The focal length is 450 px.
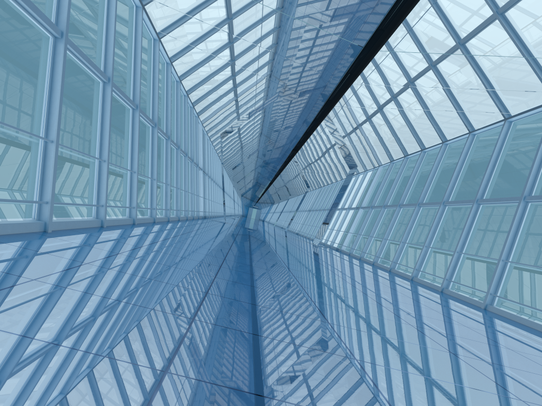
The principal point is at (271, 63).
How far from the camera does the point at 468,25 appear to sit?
243 inches

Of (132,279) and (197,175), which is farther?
(197,175)

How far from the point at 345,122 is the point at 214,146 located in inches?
479

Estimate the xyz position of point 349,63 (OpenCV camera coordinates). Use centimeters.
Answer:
(141, 0, 806)

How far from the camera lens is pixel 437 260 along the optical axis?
28.4 metres

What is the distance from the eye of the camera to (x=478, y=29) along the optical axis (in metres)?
6.31

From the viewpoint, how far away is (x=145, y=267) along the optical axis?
4.12m

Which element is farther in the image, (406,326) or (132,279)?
(406,326)

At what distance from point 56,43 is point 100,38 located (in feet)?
98.6

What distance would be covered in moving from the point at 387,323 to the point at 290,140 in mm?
12936

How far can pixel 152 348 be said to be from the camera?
6.73 feet

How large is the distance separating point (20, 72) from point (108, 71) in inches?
1255

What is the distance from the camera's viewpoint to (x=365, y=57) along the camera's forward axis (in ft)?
26.2

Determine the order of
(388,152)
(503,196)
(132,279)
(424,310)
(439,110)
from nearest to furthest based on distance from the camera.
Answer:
1. (132,279)
2. (424,310)
3. (439,110)
4. (388,152)
5. (503,196)

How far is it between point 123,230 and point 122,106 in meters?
20.8

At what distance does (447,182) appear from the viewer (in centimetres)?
3240

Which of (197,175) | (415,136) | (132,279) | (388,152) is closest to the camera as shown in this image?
(132,279)

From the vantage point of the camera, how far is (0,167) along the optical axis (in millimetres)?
30443

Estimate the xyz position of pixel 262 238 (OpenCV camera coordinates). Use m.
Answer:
(-0.28, 6.06, 15.49)

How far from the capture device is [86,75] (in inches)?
1228

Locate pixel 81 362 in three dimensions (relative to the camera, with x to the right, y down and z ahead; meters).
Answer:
(-0.72, 1.14, 1.71)

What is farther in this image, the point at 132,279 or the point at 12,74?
the point at 12,74

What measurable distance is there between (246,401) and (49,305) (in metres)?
1.22
